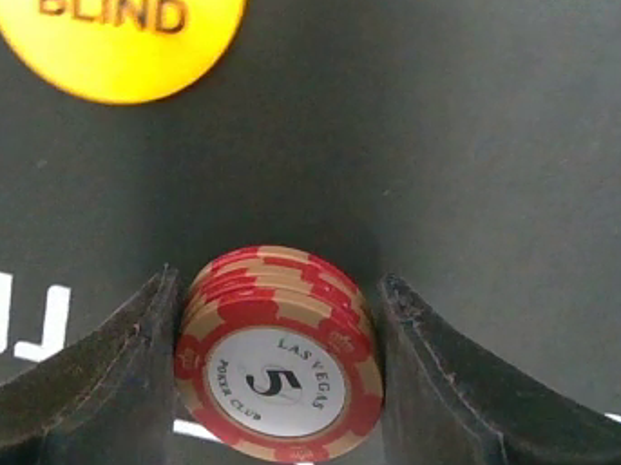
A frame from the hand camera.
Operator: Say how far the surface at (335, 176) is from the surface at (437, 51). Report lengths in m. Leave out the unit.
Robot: 0.032
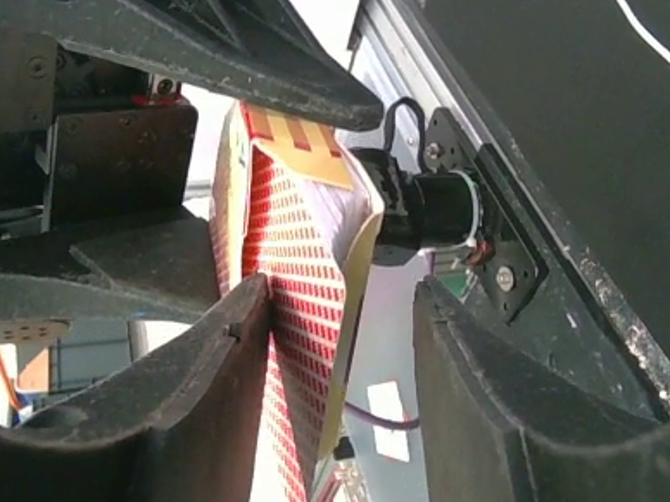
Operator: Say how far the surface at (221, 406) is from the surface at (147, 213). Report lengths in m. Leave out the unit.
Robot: 0.154
